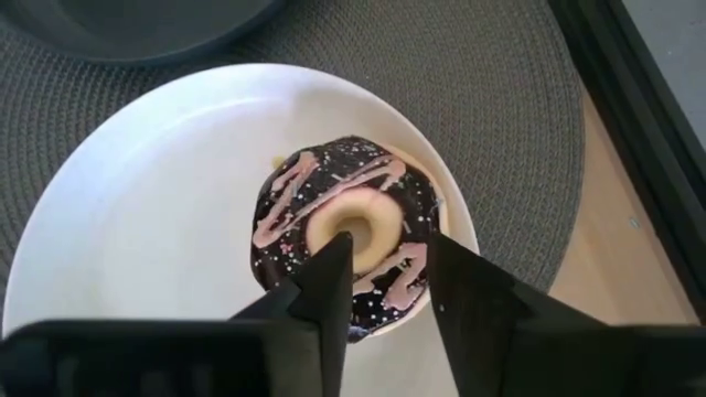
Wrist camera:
Looking through the gripper camera, what's the vertical distance between the gripper's aim line and the chocolate-iced donut? up by 0.5 inches
Advance the TCP 0.89 inches along its approach direction: would it remain short of the white plate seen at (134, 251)? yes
What lateral correction lines the TCP up with the chocolate-iced donut? left by 0.6 inches
how far is the white plate off the gripper centerline, left or right? left by 4.5 inches
Measured only along the gripper's pointing direction, how far away from the fingertips is the chocolate-iced donut? 1.6 inches
